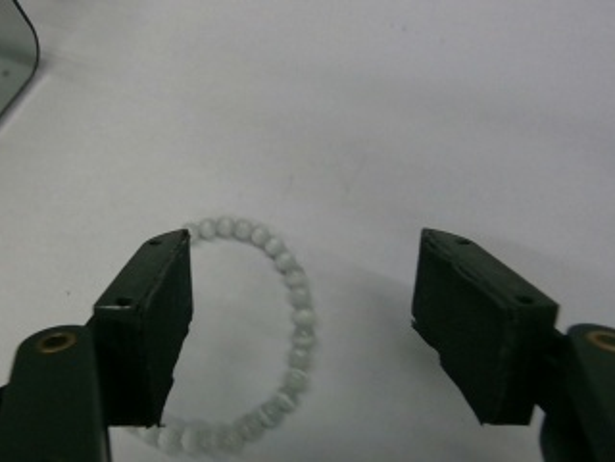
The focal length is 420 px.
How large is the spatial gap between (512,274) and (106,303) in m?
0.070

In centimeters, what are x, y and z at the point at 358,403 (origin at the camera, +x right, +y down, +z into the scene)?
(1.3, 4.5, 11.0)

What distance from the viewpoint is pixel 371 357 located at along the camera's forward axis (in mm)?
115

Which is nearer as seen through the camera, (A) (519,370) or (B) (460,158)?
(A) (519,370)

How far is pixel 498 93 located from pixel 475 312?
0.347 ft

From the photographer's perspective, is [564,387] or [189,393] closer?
[564,387]

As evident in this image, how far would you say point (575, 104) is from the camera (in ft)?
0.495

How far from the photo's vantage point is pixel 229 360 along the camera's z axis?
11.3 cm

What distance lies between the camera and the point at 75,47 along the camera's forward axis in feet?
0.523

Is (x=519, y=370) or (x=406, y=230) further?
(x=406, y=230)

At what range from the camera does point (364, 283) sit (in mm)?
123

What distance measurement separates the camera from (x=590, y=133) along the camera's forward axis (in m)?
0.146

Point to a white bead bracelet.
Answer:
(270, 333)

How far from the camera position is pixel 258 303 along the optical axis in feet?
0.392

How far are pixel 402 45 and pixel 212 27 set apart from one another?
0.245 ft

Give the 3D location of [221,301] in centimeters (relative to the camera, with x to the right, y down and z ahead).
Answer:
(-2.5, 2.0, 11.9)

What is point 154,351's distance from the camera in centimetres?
6.8

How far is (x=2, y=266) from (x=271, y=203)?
0.087 metres
